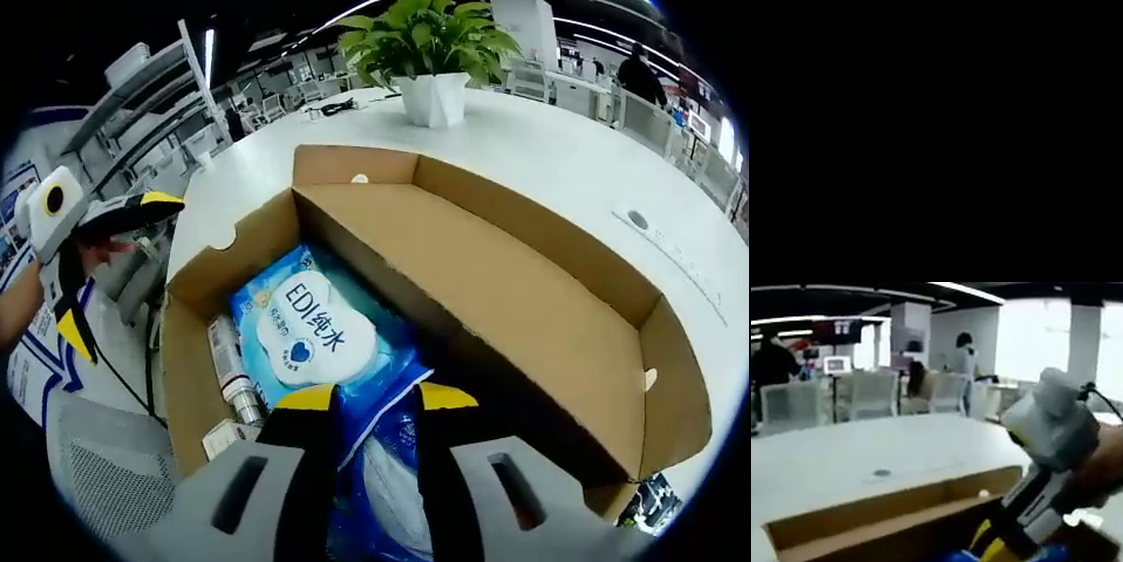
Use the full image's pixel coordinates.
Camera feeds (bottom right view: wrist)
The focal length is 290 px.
Distance of the spot at pixel x=998, y=307 from the lens? -> That's 5.455 m.
Distance of the spot at pixel x=972, y=426 from the lens? -> That's 1.190 m.
Distance of the spot at pixel x=1009, y=460 from the lens? -> That's 0.782 m.
Distance of the spot at pixel x=1093, y=364 from the lens? -> That's 4.214 m.
